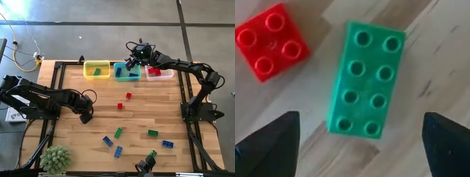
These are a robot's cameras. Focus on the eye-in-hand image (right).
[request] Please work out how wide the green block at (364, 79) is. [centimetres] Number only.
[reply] 3.3
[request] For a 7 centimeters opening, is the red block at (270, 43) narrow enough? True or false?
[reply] true
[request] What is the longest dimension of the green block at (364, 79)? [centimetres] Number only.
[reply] 6.1
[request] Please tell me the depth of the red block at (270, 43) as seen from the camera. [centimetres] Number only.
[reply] 15.2
